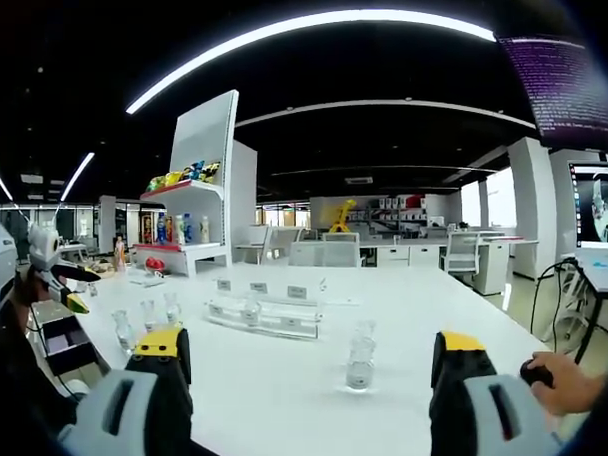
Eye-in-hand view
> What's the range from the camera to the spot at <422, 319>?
Approx. 47.1 centimeters.
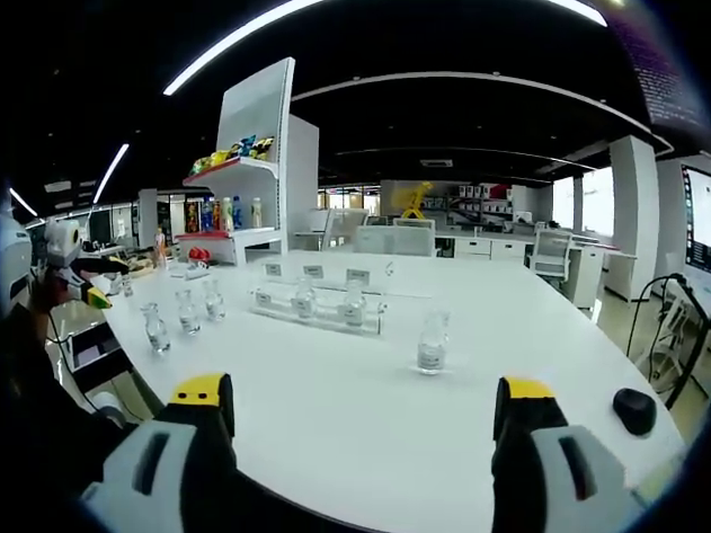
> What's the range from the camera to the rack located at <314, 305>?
Approx. 49.5 centimeters.
